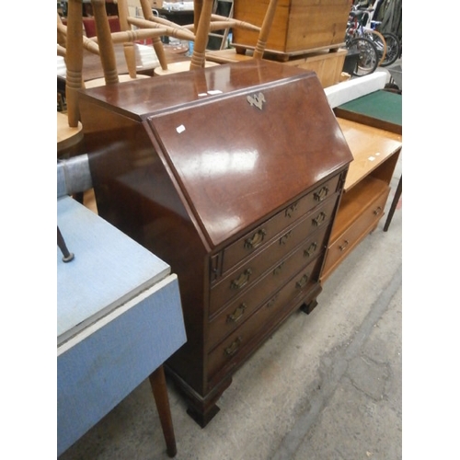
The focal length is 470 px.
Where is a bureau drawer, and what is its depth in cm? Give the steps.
Position in the image: (269, 256)
Edges: (210, 304), (336, 201)
Size in the image = √((336 - 210)² + (304 - 201)²) = 163 px
True size ≈ 49.7 cm
Depth = focal length × true size / size in the image = 470 × 49.7 / 163 = 143.3 cm
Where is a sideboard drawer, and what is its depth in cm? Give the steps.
Position in the image: (356, 231)
Edges: (323, 271), (389, 189)
Size in the image = √((389 - 323)² + (271 - 189)²) = 105 px
True size ≈ 51.1 cm
Depth = focal length × true size / size in the image = 470 × 51.1 / 105 = 228.7 cm
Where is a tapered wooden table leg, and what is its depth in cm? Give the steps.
Position in the image: (164, 408)
Edges: (156, 369), (173, 456)
Size in the image = √((173 - 156)² + (456 - 369)²) = 89 px
True size ≈ 25.8 cm
Depth = focal length × true size / size in the image = 470 × 25.8 / 89 = 136.2 cm
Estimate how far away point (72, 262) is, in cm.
110.4
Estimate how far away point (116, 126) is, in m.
1.20
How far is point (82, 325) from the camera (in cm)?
99.2
